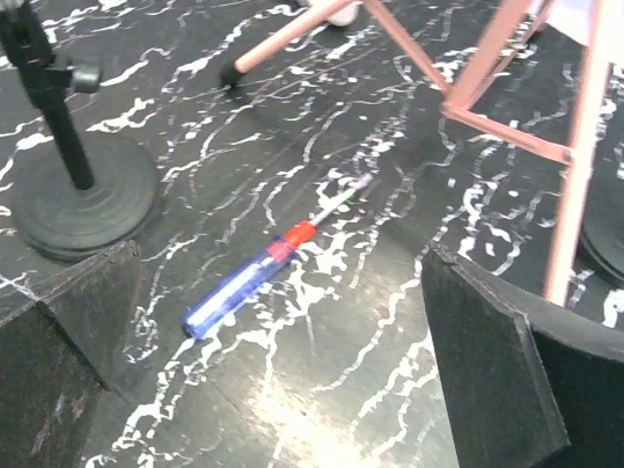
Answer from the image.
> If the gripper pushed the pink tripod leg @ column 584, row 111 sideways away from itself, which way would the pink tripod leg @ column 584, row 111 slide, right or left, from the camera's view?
Right.
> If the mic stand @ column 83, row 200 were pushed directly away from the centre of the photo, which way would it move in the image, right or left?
Left.
